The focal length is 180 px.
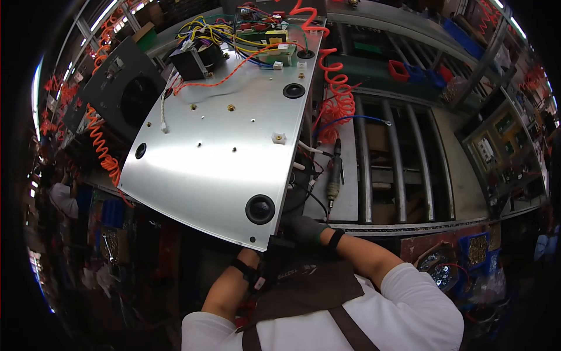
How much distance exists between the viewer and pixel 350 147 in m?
0.657

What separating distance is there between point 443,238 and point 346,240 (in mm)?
481

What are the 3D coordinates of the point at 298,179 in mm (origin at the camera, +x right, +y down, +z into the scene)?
(24, 12, 568)

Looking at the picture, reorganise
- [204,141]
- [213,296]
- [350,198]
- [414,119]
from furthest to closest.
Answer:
[414,119], [350,198], [213,296], [204,141]

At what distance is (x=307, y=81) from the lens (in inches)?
9.05

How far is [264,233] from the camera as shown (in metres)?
0.167

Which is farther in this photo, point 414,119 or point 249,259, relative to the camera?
point 414,119

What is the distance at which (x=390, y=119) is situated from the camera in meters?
0.699

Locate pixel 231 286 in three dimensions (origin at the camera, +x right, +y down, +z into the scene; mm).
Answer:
(-127, 237, 315)

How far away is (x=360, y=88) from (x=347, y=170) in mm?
460

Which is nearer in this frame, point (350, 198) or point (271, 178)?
point (271, 178)

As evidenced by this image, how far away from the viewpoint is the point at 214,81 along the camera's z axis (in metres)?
0.265

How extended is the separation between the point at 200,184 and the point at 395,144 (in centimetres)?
74.0

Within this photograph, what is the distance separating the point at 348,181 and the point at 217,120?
0.503 metres

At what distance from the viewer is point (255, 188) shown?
0.182 m

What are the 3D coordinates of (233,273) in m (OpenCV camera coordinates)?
(-0.127, 0.220, 0.347)

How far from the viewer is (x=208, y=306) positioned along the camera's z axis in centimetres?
26.7

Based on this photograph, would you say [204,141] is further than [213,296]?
No

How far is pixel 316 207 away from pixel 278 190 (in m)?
0.427

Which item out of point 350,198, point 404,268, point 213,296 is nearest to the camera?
point 404,268

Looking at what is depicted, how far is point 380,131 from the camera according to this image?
108.2 cm

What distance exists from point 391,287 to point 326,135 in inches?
20.44

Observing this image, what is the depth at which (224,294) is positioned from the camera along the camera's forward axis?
29.7 cm
